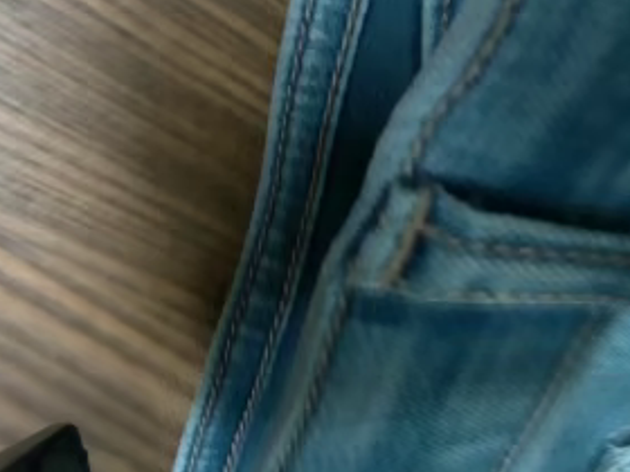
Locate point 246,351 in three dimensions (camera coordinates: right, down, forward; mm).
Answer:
(-11, 20, 130)

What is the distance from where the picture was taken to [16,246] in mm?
118

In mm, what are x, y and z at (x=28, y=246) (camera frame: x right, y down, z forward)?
(-42, 1, 118)

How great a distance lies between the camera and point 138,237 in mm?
120

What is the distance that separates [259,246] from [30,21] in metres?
0.05

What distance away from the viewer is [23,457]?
90 mm

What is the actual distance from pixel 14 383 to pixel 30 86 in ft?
0.16

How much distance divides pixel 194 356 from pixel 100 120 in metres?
0.04

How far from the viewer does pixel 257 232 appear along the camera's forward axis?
122 mm

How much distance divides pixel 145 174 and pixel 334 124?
29 millimetres

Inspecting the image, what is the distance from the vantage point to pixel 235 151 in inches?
4.56

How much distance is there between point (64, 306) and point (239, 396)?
0.03m

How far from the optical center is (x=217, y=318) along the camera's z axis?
12.8 cm

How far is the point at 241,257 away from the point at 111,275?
0.02 meters

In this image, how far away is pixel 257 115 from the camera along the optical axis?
0.11 m

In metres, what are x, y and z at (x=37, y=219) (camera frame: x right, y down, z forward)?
(-0.040, -0.003, 0.117)

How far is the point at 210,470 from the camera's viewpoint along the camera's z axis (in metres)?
0.14

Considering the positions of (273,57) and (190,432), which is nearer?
(273,57)

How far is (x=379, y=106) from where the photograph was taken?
0.11 m
